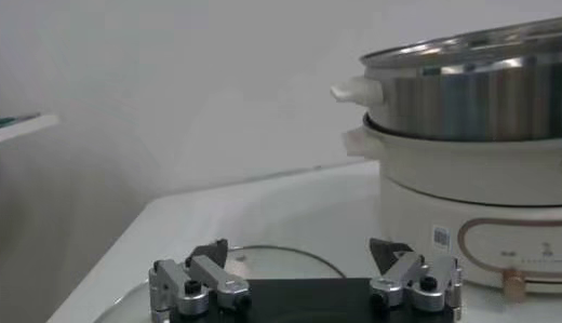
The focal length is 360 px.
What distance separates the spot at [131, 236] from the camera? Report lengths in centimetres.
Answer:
58.8cm
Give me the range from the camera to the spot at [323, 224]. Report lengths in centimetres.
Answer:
51.2cm
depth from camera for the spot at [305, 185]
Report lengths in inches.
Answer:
26.1in
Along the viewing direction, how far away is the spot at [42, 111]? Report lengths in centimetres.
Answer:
70.3cm
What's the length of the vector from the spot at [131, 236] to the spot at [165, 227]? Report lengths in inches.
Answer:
2.3in
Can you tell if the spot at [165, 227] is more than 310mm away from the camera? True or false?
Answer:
true
